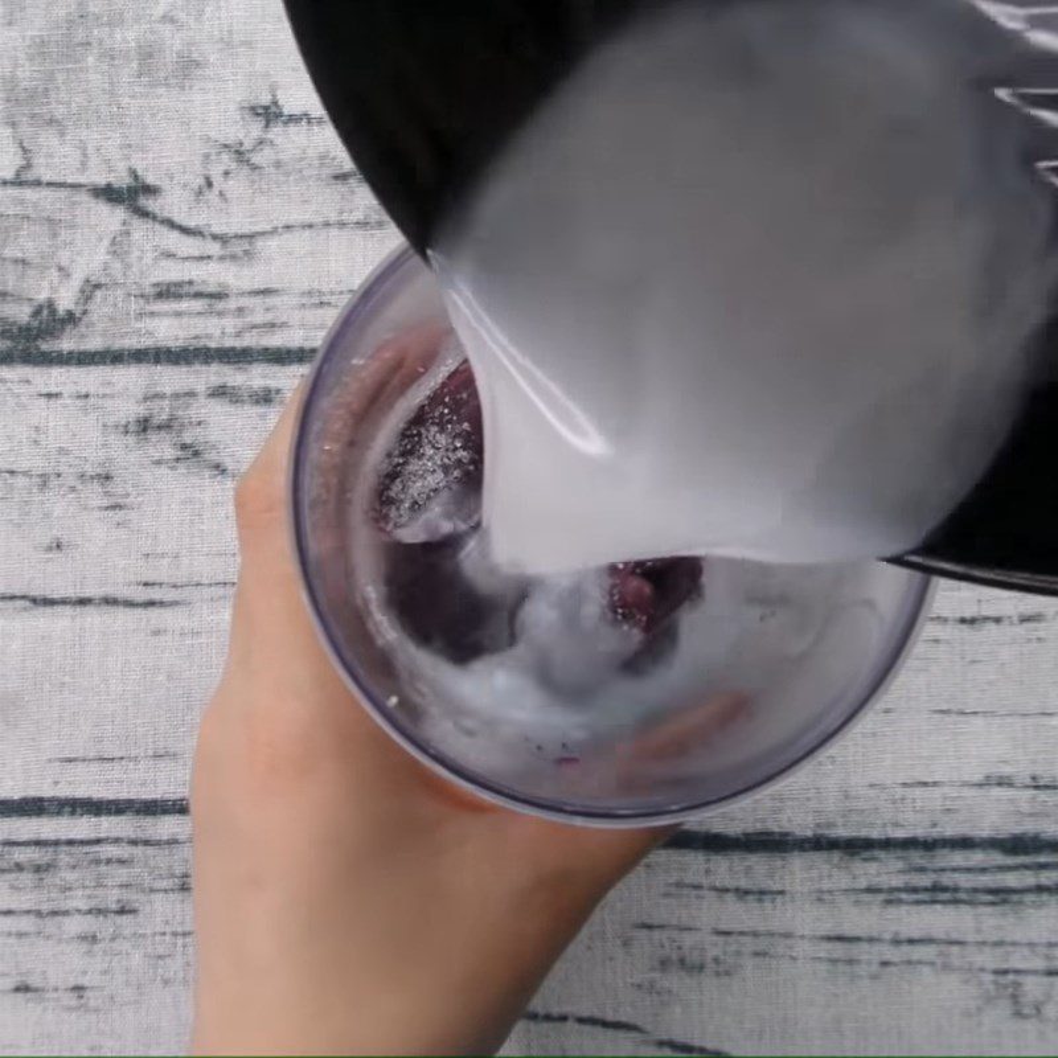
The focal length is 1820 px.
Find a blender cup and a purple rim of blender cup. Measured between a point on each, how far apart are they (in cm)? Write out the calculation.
Blender cup: at (497, 640), depth ≈ 27.7 cm
Purple rim of blender cup: at (447, 763), depth ≈ 25.7 cm
Offset across the image ≈ 1.7 cm
Depth offset = 27.7 - 25.7 = 2.0 cm
Straight-line distance = sqrt(offset across the image^2 + depth offset^2) = sqrt(1.7^2 + 2.0^2) = 2.6 cm
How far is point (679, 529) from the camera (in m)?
0.247
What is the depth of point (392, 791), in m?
0.280
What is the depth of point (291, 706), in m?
0.283
